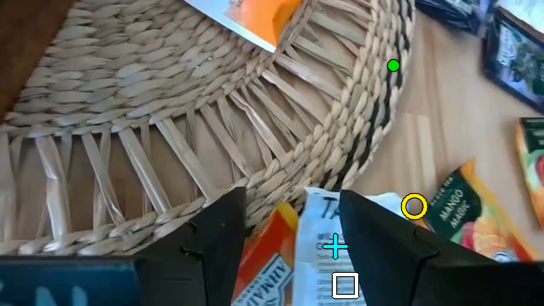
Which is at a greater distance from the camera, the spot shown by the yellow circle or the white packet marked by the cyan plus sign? The spot shown by the yellow circle.
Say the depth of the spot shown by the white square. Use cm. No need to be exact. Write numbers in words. Eleven centimetres.
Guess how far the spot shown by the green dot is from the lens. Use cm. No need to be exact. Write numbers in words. Sixteen centimetres.
